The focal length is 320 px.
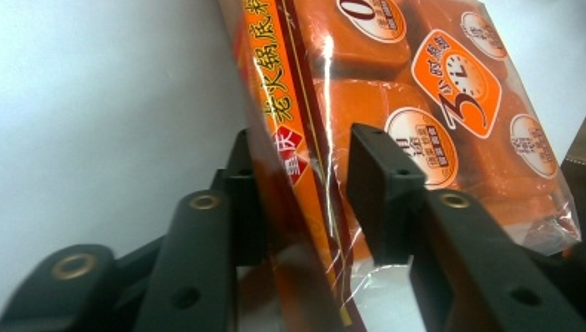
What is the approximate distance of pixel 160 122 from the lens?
107 mm

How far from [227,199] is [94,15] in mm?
89

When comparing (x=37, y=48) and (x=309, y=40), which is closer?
(x=37, y=48)

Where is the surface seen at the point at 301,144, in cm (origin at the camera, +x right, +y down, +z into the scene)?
(0.3, -0.7, 10.8)

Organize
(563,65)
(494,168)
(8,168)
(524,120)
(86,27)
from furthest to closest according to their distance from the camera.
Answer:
(563,65) → (524,120) → (494,168) → (86,27) → (8,168)

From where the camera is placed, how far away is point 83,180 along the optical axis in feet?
0.299

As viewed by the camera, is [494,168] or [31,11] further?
[494,168]

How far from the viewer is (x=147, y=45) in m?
0.116

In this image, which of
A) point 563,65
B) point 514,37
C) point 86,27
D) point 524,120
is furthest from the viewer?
point 563,65

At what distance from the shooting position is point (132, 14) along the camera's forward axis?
4.68 inches

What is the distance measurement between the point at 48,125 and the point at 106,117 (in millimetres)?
15

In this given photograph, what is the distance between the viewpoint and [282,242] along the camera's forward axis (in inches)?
3.54

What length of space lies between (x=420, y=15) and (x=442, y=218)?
5.34 inches

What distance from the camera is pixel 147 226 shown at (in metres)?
0.094

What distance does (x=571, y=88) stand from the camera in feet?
0.889

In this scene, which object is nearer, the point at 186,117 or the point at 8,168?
the point at 8,168

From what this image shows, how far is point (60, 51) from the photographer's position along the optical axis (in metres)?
0.102

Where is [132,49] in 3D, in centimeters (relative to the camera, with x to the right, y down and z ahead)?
(-5.7, -4.1, 11.3)

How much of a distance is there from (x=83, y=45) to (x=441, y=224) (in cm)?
12.0

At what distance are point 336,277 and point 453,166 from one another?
7.2 centimetres

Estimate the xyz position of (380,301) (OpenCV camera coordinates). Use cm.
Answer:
(3.2, 5.0, 11.8)

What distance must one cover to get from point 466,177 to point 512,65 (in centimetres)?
9.3

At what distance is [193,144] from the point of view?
11.0 centimetres
